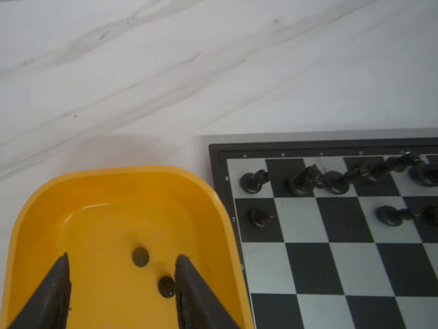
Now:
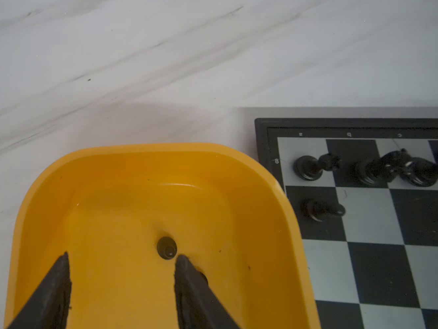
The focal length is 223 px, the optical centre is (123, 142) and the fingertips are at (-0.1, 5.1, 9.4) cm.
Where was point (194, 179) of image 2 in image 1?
[157, 195]
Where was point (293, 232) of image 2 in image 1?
[229, 236]
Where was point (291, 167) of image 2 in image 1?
[238, 183]
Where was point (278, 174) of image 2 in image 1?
[228, 188]
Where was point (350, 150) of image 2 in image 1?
[285, 167]
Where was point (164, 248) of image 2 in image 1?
[138, 257]
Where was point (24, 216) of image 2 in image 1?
[17, 233]
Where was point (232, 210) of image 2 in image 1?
[192, 221]
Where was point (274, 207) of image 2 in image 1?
[216, 216]
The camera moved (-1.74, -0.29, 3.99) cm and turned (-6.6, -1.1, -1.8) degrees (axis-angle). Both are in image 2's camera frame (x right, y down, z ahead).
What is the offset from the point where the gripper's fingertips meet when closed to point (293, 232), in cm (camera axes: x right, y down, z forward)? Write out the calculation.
Same point in image 1: (229, 236)
Lens distortion: small
Without the rotation = (229, 236) rotated by (6.6, 1.1, 1.8) degrees = (227, 211)
Shift in x = 227 - 293 = -66 px
Pixels from centre = 227 - 123 = 104 px
Depth = (focal length * move right - pixels from centre * move ahead) / shift = (223 * (-1.74) - 104 * 3.99) / (-66) = (-388.02 - 414.96) / (-66) = -802.98 / (-66) = 12.2 cm
Right of the camera ≈ 9.4 cm
Down from the camera ≈ 4.7 cm
From the fingertips = (right, down, depth) - fingertips = (9.4, 4.7, 12.2) - (-0.1, 5.1, 9.4) = (9.5, -0.4, 2.8) cm
Would closing now pinch that exact spot? no
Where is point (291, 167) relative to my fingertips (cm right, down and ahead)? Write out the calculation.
Same point in image 1: (238, 183)
Lens distortion: small
Without the rotation = (238, 183) rotated by (6.6, 1.1, 1.8) degrees = (241, 161)
Shift in x = 241 - 291 = -50 px
Pixels from centre = 241 - 123 = 118 px
Depth = (focal length * move right - pixels from centre * move ahead) / shift = (223 * (-1.74) - 118 * 3.99) / (-50) = (-388.02 - 470.82) / (-50) = -858.84 / (-50) = 17.2 cm
Right of the camera ≈ 13.1 cm
Down from the camera ≈ 1.8 cm
From the fingertips = (right, down, depth) - fingertips = (13.1, 1.8, 17.2) - (-0.1, 5.1, 9.4) = (13.2, -3.3, 7.8) cm
Would closing now pinch that exact spot? no
